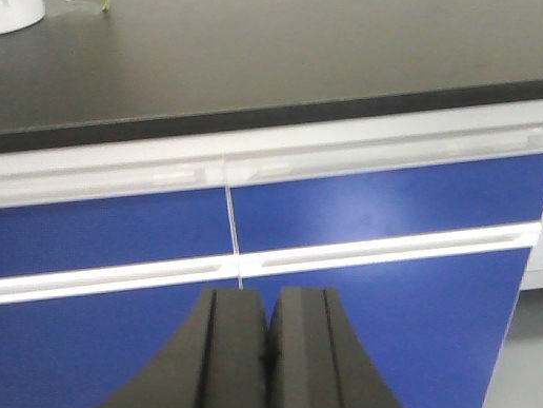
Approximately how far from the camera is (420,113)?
0.511 metres

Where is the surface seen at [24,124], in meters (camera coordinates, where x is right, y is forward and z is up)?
(-0.240, 0.508, 0.077)

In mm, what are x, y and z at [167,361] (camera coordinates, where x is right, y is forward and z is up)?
(-18, 90, -27)

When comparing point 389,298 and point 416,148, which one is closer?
point 416,148

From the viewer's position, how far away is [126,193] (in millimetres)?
544

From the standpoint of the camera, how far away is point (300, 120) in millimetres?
508

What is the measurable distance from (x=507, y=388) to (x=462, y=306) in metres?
0.598

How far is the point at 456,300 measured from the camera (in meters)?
0.745

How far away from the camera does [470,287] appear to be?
72.8 centimetres

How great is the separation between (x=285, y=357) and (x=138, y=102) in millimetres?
472

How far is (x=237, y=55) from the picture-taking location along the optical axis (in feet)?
1.973

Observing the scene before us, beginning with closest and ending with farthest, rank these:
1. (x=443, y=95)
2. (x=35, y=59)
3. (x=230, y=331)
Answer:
(x=230, y=331)
(x=443, y=95)
(x=35, y=59)

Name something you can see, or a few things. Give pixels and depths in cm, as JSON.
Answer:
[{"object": "blue drawers", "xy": [369, 205], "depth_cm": 61.8}]

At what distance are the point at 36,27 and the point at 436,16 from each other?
21.06 inches

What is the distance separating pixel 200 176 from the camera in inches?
21.62

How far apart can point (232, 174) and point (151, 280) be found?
18.7 centimetres

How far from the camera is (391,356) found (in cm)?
82.4

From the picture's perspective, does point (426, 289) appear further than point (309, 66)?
Yes
